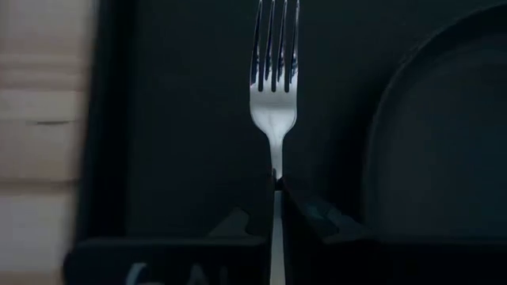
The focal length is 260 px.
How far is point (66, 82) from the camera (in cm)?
15.9
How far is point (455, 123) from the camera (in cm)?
18.3
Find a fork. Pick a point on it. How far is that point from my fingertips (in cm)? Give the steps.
Where the fingertips would meet: at (279, 189), depth ≈ 11.0 cm
Fork: at (273, 112), depth ≈ 13.3 cm
Ahead = object depth - fingertip depth = 13.3 - 11.0 = 2.3 cm
Right of the fingertips ≈ -0.1 cm
Down from the fingertips ≈ -3.6 cm
Total distance = sqrt(ahead^2 + right^2 + down^2) = sqrt(2.3^2 + (-0.1)^2 + (-3.6)^2) = 4.3 cm
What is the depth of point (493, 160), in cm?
18.0
